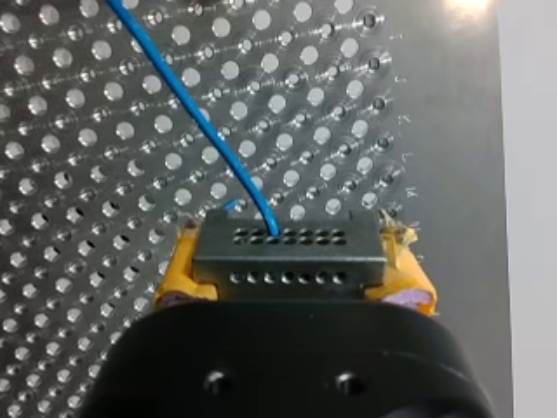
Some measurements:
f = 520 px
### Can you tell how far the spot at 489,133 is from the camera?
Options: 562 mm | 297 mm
297 mm

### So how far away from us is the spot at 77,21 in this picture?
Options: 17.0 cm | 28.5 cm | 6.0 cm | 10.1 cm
28.5 cm

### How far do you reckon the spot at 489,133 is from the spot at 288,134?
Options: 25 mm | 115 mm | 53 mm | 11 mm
115 mm

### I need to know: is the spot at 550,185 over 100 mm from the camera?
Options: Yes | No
Yes

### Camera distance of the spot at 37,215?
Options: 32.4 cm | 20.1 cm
32.4 cm

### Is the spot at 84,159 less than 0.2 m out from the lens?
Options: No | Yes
No

